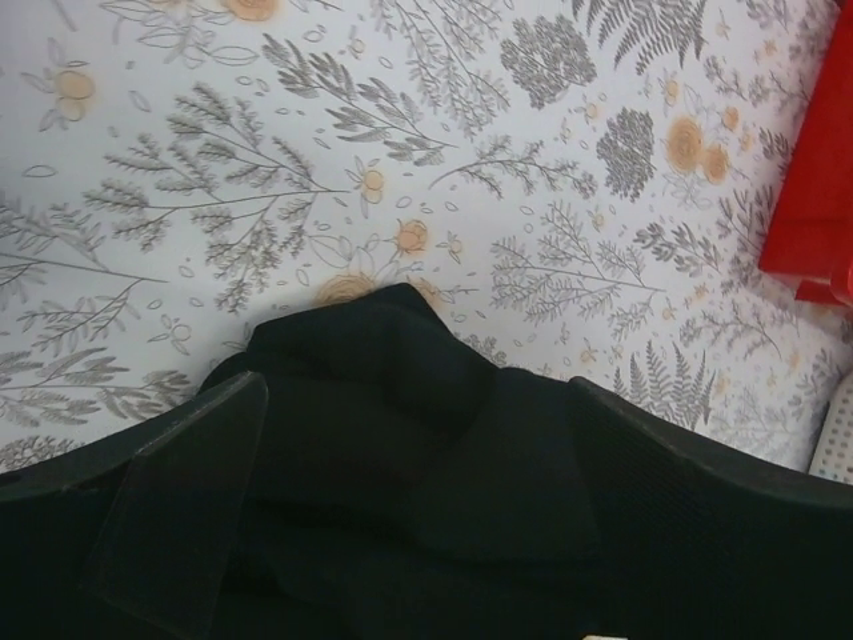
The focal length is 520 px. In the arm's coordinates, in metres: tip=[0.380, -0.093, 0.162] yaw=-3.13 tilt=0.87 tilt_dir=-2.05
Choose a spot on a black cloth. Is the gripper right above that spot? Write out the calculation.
Black cloth: at (416, 507)
Where the gripper would land: (293, 332)
Gap right in the image ~ 0.021 m
Gap up in the image ~ -0.057 m
Image right, in the arm's axes = (cos(yaw), sin(yaw)) = (cos(-3.13), sin(-3.13)) = (-1.000, -0.012)
Image up, in the arm's axes = (-sin(yaw), cos(yaw)) = (0.012, -1.000)
Move = gap right * image right + gap up * image up = 0.021 * (-1.000, -0.012) + (-0.057) * (0.012, -1.000) = (-0.022, 0.057) m
Target = tip + move = (0.380, -0.093) + (-0.022, 0.057) = (0.358, -0.036) m
Length of the move = sqrt((-0.022)**2 + 0.057**2) = 0.061 m
Lined up (within 0.02 m)? 0.061 >= 0.02, so no
